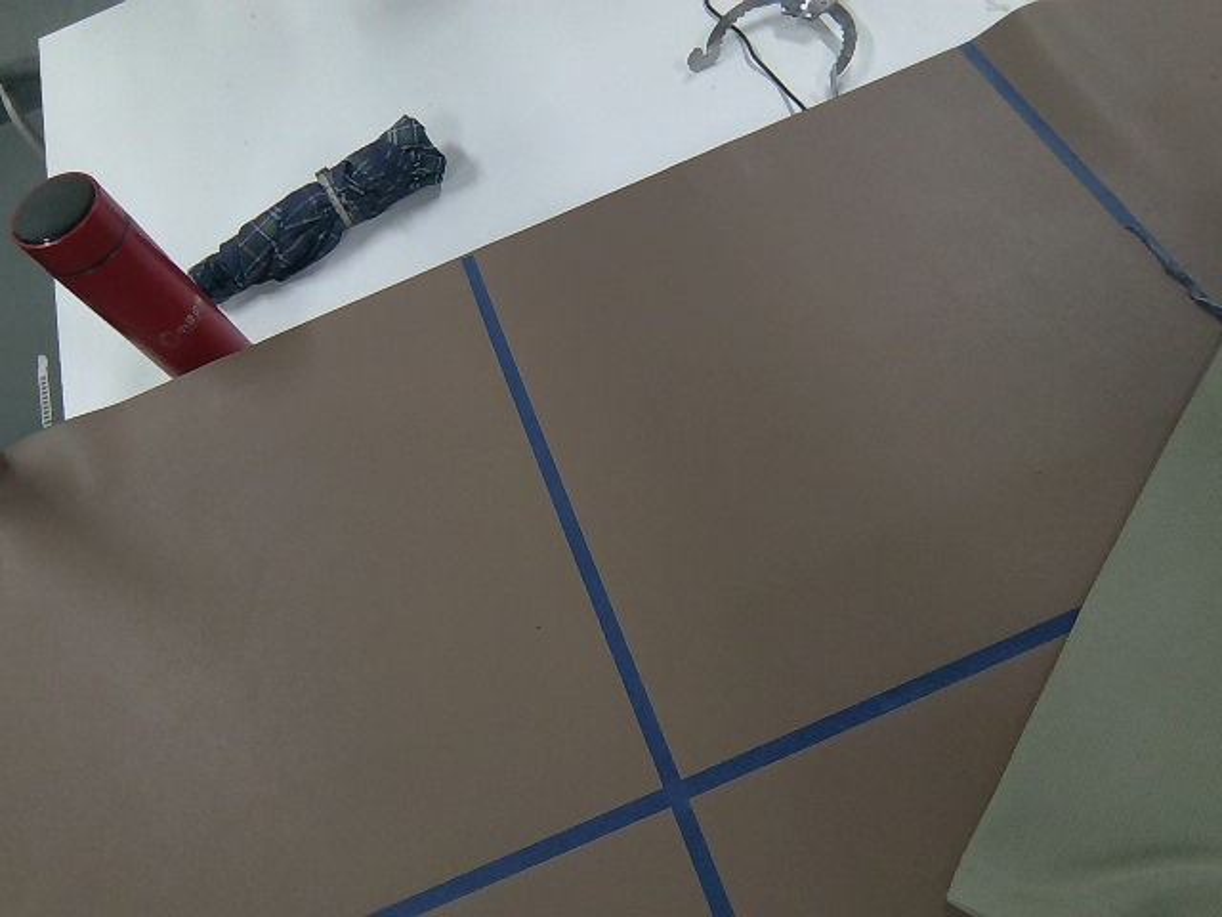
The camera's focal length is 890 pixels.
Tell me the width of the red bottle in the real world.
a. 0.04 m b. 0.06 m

b

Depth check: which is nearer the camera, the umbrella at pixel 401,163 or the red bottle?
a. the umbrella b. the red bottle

b

